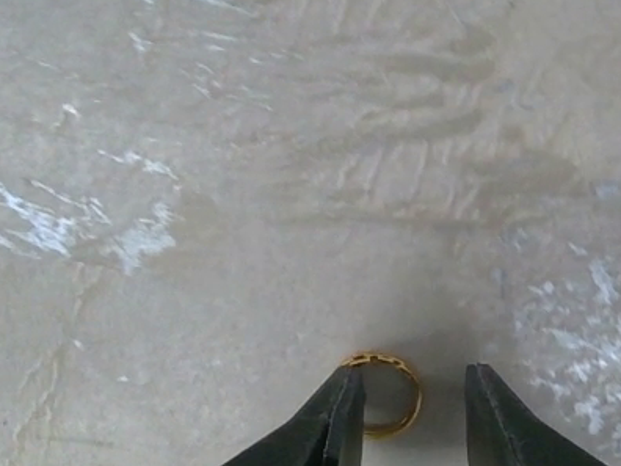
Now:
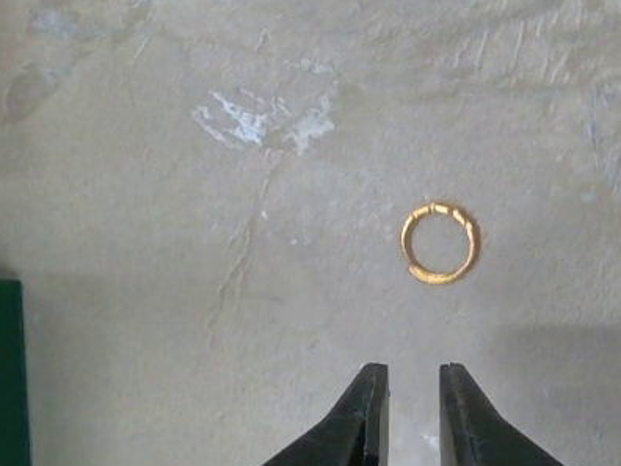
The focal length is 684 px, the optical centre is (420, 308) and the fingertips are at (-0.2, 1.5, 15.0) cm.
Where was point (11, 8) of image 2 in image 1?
out of view
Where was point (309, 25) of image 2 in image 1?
[136, 108]
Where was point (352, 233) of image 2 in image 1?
[203, 372]
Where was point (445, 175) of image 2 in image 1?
[325, 312]
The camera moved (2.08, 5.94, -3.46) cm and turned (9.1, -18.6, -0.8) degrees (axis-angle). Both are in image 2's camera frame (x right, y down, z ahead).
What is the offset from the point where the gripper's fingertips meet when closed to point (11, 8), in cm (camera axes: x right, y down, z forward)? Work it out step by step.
In image 1: out of view, so can't triangulate
Estimated depth: about 21.6 cm
Right of the camera: about -13.1 cm
Down from the camera: about -9.6 cm
From the fingertips = (right, down, depth) - fingertips = (-13.1, -9.6, 21.6) - (-0.2, 1.5, 15.0) = (-12.9, -11.1, 6.6) cm
Would the fingertips close on that exact spot? no
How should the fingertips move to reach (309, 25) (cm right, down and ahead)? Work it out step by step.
In image 1: (136, 108)
Lens distortion: small
Without the rotation = (136, 108) rotated by (-9.1, 18.6, 0.8) degrees = (380, 230)
Disparity in y = 230 - 25 = 205 px
Pixels from centre = 230 - 308 = -78 px
Depth = (focal length * move down - pixels from centre * move ahead) / disparity = (684 * 5.94 - (-78) * (-3.46)) / 205 = (4062.96 - 269.88) / 205 = 3793.08 / 205 = 18.5 cm
Right of the camera = (x - centre x) * depth / focal length = (309 - 420) * 18.5 / 684 = -3.0 cm
Down from the camera = (y - centre y) * depth / focal length = (25 - 308) * 18.5 / 684 = -7.7 cm
From the fingertips = (right, down, depth) - fingertips = (-3.0, -7.7, 18.5) - (-0.2, 1.5, 15.0) = (-2.8, -9.2, 3.5) cm
Would the fingertips close on that exact spot? no
